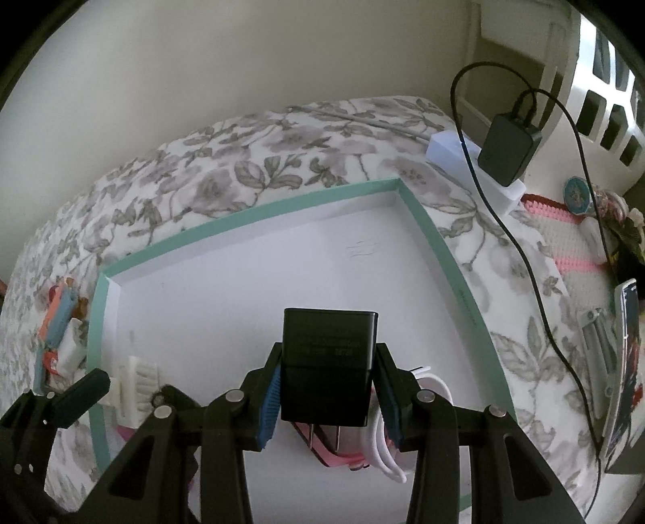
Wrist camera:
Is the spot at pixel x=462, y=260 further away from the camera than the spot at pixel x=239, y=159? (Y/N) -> N
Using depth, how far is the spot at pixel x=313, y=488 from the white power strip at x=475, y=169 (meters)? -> Around 0.295 m
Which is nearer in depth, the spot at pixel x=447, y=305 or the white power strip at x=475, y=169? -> The spot at pixel x=447, y=305
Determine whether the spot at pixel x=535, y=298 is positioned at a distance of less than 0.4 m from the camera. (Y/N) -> Y
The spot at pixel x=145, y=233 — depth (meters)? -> Around 0.214 m
